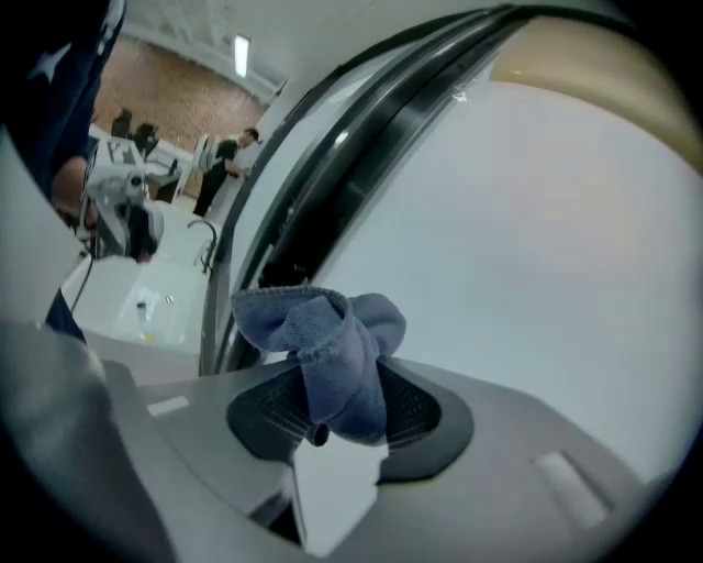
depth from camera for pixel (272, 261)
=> Roughly 26.3 cm.
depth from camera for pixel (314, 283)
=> Roughly 23.1 cm.
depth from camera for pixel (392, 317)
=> Roughly 11.1 cm.
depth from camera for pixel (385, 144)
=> Roughly 19.8 cm.
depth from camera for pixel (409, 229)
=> Roughly 15.7 cm.
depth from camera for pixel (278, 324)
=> Roughly 9.5 cm.
